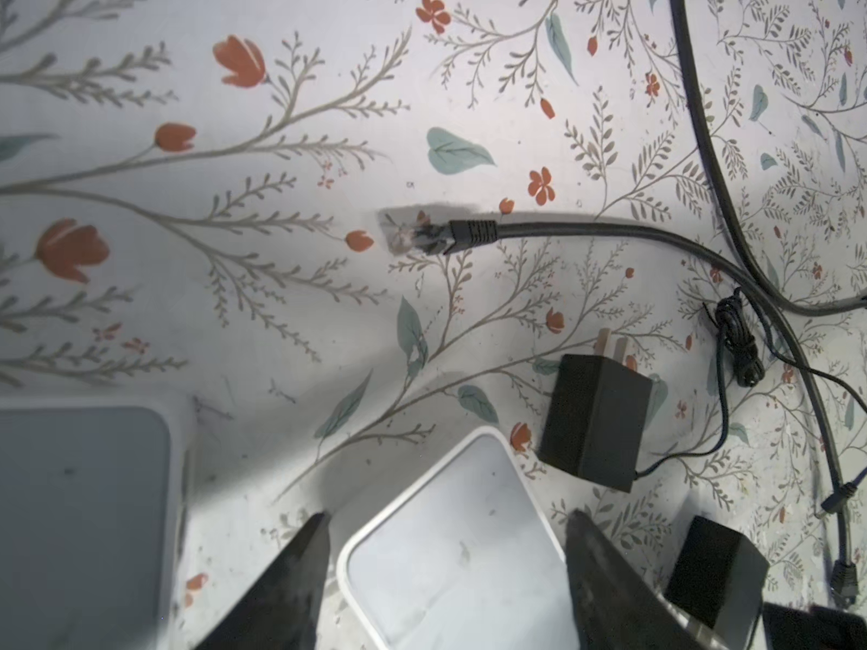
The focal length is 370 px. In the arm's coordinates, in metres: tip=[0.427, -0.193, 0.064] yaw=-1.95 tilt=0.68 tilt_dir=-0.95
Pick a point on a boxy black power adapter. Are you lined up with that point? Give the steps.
Boxy black power adapter: pixel (600, 397)
Spot straight below the gripper: (410, 501)
Offset right in the picture ≈ 0.083 m
Offset up in the picture ≈ 0.028 m
Picture right, in the arm's axes = (cos(yaw), sin(yaw)) = (cos(-1.95), sin(-1.95)) = (-0.370, -0.929)
Picture up, in the arm's axes = (-sin(yaw), cos(yaw)) = (0.929, -0.370)
Move = offset right · picture right + offset up · picture up = 0.083 · (-0.370, -0.929) + 0.028 · (0.929, -0.370) = (-0.005, -0.087) m
New position = tip + move = (0.427, -0.193) + (-0.005, -0.087) = (0.422, -0.280) m
Distance to move = √((-0.005)² + (-0.087)²) = 0.087 m
Lined up (within 0.02 m)? 0.087 ≥ 0.02, so no
